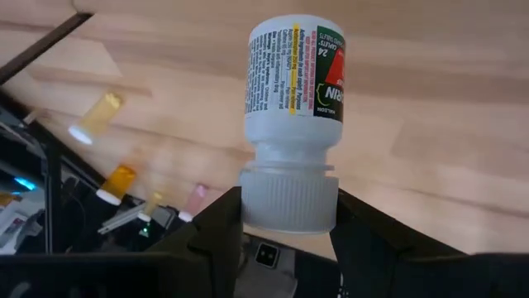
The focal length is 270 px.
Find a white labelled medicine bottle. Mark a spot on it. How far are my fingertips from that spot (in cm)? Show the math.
Where the fingertips would meet: at (287, 197), depth ≈ 10.9 cm
White labelled medicine bottle: at (296, 44), depth ≈ 8.3 cm
Ahead = object depth − fingertip depth = 8.3 − 10.9 = -2.6 cm
Right of the fingertips ≈ 0.0 cm
Down from the fingertips ≈ -5.2 cm
Distance = √(ahead² + right² + down²) = √((-2.6)² + 0.0² + (-5.2)²) = 5.8 cm
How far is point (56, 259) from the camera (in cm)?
3.5
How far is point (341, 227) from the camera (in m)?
0.089
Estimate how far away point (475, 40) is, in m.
0.141
